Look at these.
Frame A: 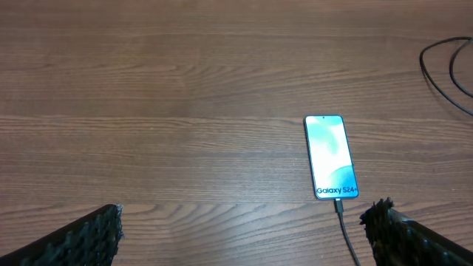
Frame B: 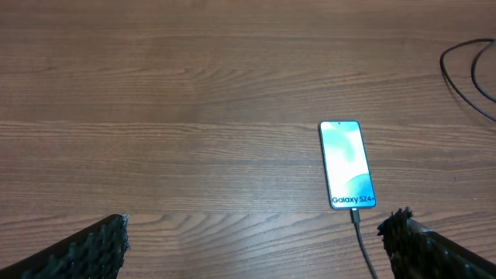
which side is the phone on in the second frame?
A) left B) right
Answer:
B
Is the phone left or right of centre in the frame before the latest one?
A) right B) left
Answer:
A
